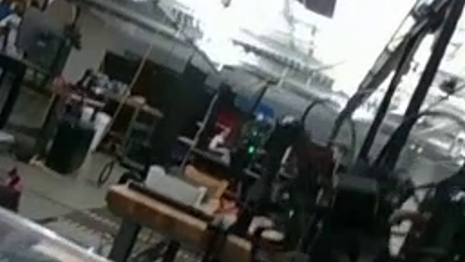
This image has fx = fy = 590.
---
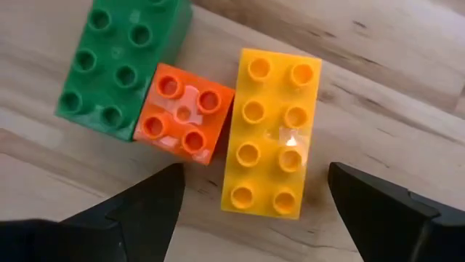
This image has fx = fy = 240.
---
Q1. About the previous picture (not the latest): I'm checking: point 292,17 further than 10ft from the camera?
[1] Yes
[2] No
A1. [1] Yes

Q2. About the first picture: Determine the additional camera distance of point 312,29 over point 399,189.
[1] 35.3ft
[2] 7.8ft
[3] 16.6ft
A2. [3] 16.6ft

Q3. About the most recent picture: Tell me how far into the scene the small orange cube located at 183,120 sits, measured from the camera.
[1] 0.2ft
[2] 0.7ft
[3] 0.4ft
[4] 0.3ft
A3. [4] 0.3ft

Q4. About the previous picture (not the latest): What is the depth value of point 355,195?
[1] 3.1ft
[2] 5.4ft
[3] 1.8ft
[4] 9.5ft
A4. [3] 1.8ft

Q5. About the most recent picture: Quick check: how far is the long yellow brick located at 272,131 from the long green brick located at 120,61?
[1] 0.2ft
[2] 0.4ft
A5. [1] 0.2ft

